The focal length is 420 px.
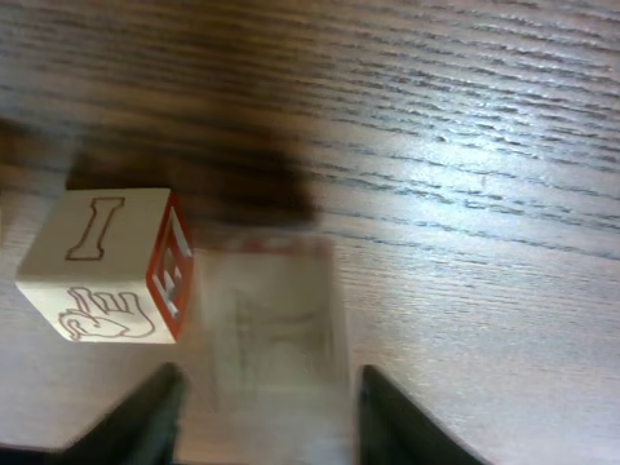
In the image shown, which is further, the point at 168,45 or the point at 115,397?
the point at 115,397

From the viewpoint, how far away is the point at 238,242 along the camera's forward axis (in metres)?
0.115

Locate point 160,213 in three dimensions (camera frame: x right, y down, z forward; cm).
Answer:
(-3.7, -0.5, 10.0)

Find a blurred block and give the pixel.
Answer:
[270,317]

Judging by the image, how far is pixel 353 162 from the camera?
10.1cm

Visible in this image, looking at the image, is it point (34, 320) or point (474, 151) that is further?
point (34, 320)

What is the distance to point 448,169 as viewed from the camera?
104mm

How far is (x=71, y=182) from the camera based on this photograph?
0.339 ft

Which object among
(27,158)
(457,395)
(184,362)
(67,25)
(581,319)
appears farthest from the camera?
(457,395)

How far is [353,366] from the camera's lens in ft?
0.610

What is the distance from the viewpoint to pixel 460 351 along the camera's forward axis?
0.578ft

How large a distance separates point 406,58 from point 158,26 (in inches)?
1.88

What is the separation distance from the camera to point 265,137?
0.095 meters

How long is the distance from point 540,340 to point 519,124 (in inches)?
4.18

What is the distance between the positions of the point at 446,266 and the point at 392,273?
1.6cm

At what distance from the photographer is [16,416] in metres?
0.250

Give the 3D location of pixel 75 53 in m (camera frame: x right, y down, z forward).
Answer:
(-0.047, -0.036, 0.078)

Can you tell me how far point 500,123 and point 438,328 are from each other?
0.090 metres
